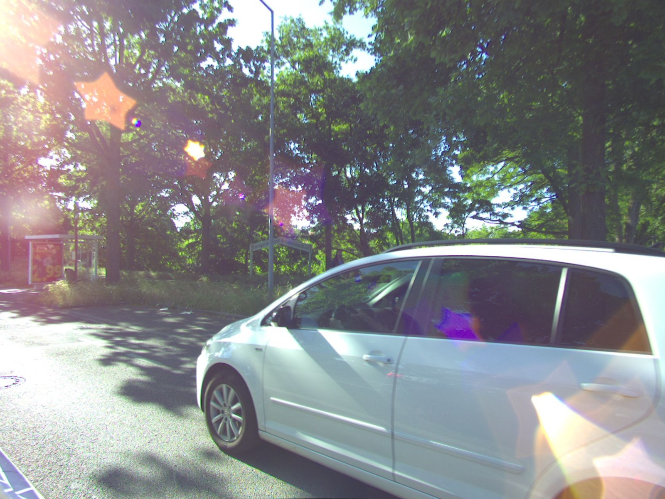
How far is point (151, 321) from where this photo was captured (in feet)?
32.8

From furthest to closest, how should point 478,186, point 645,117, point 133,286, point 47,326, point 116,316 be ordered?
point 478,186
point 133,286
point 116,316
point 47,326
point 645,117

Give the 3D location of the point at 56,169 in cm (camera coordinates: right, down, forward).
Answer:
(-1689, -476, 2487)

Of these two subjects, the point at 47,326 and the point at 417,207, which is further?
the point at 417,207

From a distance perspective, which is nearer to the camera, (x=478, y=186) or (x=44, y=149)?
(x=44, y=149)

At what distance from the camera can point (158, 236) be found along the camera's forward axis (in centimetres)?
3405

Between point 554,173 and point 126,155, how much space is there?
2055 cm

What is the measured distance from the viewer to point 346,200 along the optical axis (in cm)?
1533

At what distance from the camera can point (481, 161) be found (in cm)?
1103

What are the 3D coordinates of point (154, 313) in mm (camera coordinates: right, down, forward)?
(-4875, 1712, 11240)

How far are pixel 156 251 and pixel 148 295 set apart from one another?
21000 millimetres

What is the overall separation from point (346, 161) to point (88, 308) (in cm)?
972

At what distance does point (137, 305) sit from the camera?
12687 millimetres

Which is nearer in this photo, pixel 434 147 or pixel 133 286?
pixel 434 147

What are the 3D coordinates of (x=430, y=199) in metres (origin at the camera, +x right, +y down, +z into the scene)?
(6.05, -3.00, 25.84)

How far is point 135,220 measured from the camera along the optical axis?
3160 centimetres

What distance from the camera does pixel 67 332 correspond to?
28.1 ft

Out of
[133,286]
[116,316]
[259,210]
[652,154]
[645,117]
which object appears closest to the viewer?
[645,117]

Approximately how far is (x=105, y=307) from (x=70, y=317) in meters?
1.36

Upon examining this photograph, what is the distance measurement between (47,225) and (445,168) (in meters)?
65.4

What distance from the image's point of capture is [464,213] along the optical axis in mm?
20968

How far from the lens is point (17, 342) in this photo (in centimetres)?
734

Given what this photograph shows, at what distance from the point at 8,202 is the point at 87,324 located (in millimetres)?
20325
